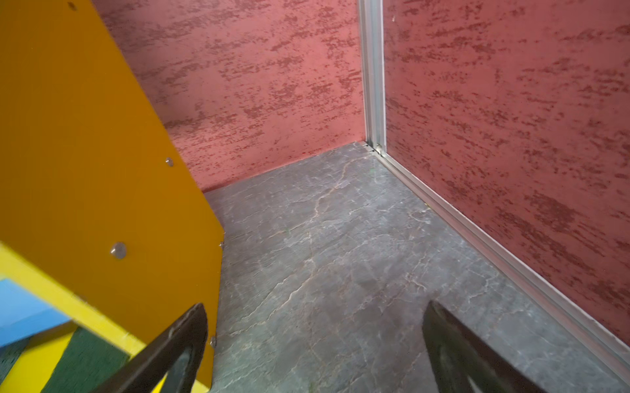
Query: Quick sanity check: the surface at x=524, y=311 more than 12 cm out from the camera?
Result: Yes
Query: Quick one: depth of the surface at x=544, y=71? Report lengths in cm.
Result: 19.0
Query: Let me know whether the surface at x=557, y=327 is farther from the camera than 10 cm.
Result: Yes
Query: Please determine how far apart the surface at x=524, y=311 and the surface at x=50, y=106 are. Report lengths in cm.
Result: 36.5
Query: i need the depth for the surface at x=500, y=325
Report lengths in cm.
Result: 18.2
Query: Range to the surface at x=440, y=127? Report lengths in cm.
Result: 32.9
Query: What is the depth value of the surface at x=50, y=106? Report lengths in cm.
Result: 12.9
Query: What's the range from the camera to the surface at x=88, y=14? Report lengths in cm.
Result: 18.9
